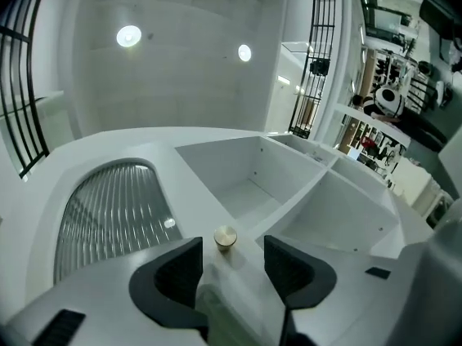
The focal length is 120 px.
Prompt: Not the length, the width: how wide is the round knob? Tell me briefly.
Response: Roughly 2.0 centimeters.

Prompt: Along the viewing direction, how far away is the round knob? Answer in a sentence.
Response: I'd estimate 10.7 centimeters.

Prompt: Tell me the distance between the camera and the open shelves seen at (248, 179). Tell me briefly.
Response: Looks like 69.6 centimeters.

